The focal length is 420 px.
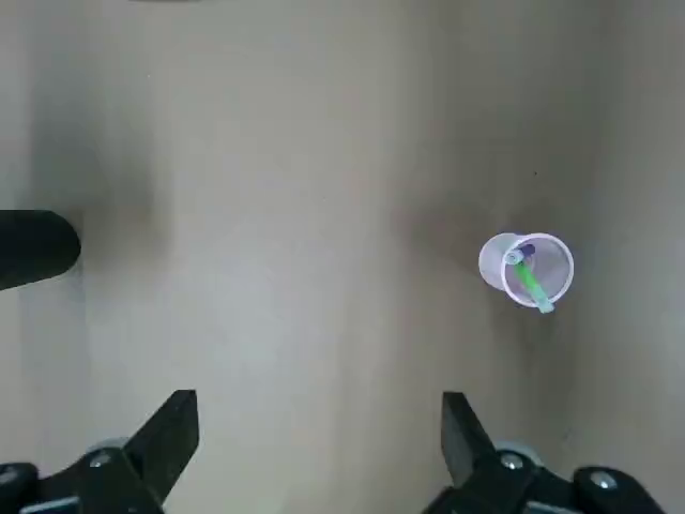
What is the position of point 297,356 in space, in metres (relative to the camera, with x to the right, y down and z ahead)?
(-0.070, 0.138, 0.615)

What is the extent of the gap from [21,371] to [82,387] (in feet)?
0.30

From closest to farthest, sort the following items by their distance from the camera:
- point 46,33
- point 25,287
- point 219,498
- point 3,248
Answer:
1. point 3,248
2. point 46,33
3. point 25,287
4. point 219,498

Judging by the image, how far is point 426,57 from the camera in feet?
1.85

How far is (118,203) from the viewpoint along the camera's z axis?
58.5cm

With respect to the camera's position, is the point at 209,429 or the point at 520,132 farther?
the point at 209,429

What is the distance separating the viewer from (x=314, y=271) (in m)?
0.60

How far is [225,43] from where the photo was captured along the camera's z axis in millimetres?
560

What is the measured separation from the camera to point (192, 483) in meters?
0.64

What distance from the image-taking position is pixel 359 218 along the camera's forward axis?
591mm

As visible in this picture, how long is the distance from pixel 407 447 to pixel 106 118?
64.7 centimetres

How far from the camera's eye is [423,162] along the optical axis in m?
0.58

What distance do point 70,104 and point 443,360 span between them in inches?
25.26

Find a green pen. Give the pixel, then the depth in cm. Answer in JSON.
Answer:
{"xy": [532, 284], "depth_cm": 51.0}

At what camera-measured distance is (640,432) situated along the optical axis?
2.085 feet

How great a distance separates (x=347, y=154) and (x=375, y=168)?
43mm

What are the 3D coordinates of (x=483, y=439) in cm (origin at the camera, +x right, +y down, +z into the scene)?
(3.7, 4.7, 10.9)

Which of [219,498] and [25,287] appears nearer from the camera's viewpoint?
[25,287]
